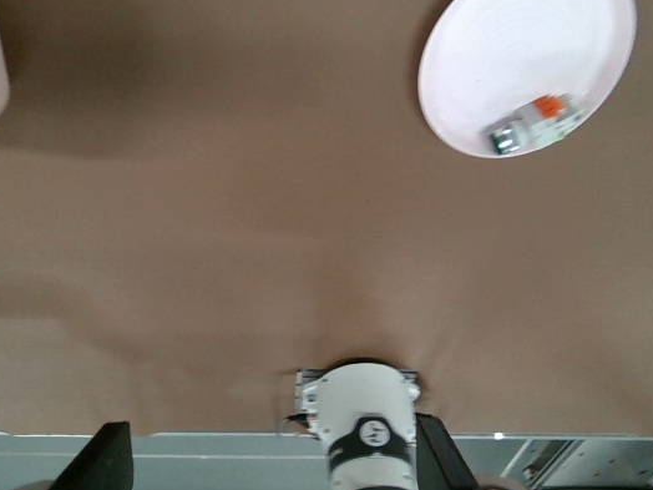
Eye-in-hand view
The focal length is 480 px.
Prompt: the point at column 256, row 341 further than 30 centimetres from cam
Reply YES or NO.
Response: YES

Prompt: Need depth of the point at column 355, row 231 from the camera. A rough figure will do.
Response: 57 centimetres

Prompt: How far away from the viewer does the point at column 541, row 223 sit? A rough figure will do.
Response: 58 centimetres

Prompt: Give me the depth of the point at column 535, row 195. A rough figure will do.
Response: 55 centimetres

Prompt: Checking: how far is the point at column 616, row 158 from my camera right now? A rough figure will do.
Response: 53 centimetres

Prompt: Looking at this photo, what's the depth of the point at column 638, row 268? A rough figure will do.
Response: 64 centimetres

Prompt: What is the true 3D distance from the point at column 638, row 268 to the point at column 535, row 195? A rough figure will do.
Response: 21 centimetres

